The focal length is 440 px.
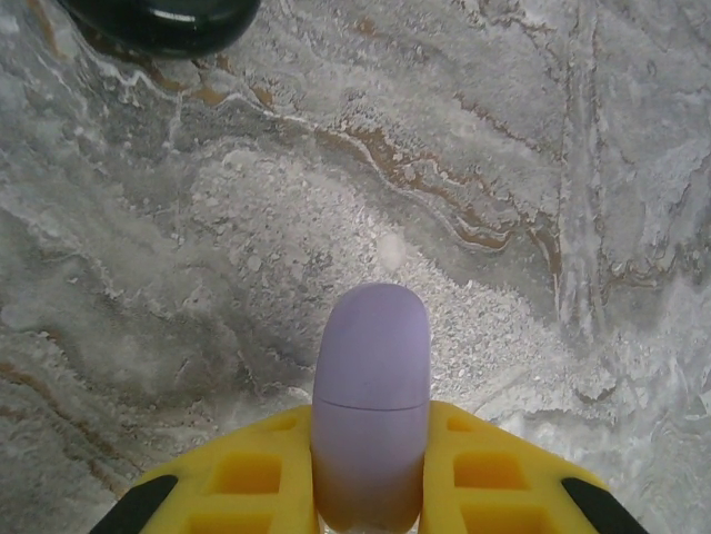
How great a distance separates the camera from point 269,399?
0.12 metres

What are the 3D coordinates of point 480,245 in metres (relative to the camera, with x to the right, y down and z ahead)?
(0.051, -0.009, 0.176)

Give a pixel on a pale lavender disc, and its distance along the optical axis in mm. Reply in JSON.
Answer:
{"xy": [372, 346], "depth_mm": 67}

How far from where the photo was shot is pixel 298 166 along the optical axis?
0.13m

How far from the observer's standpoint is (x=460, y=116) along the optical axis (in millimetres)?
173

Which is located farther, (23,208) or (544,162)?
(544,162)

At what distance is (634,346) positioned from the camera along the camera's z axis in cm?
24.7

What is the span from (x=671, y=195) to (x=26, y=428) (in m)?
0.36

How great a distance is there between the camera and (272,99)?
0.13 m

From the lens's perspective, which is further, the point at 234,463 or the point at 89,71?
the point at 89,71

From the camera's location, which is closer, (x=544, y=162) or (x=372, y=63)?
(x=372, y=63)

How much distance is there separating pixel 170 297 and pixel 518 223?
146mm

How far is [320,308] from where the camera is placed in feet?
0.43

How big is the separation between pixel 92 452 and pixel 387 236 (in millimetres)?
101

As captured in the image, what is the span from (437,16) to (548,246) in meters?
0.11

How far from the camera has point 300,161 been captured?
5.17 inches

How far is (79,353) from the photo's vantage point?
9.6 cm

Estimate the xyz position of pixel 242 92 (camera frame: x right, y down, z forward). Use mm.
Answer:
(-31, -49, 122)

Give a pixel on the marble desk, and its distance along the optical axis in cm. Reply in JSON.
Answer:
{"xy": [533, 167], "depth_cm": 20.0}
